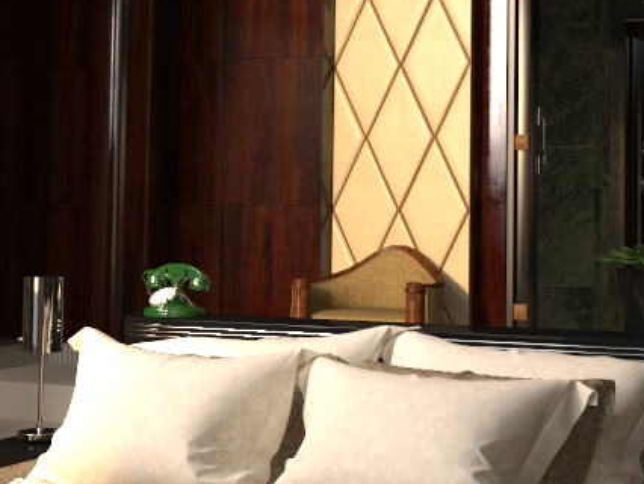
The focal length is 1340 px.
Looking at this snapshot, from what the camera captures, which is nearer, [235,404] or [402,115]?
[235,404]

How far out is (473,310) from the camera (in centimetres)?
533

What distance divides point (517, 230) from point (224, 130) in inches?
51.0

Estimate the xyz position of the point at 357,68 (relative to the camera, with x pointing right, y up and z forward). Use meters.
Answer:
(0.15, 0.71, 5.48)

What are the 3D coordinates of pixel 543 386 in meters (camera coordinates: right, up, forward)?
(0.37, -0.24, 2.27)

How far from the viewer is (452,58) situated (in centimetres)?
530

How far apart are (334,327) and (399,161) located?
2402 millimetres

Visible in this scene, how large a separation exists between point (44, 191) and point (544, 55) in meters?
2.60

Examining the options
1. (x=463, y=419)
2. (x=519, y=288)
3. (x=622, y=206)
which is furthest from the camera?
(x=622, y=206)

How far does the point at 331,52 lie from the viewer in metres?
5.51

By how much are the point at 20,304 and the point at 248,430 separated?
143 inches

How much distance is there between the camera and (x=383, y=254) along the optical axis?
5.31 meters

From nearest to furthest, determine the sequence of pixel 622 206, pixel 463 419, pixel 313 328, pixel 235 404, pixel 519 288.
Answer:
pixel 463 419 → pixel 235 404 → pixel 313 328 → pixel 519 288 → pixel 622 206

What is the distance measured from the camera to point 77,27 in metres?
5.96

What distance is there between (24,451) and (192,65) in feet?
9.37

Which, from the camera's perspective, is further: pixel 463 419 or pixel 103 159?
pixel 103 159

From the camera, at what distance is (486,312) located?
538 cm

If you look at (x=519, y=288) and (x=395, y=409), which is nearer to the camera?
(x=395, y=409)

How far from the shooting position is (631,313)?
9.41 feet

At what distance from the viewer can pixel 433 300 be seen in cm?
489

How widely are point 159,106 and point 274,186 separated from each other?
58 cm

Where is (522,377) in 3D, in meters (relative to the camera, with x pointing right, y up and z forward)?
(0.38, -0.26, 2.58)

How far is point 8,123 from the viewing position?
5750 millimetres
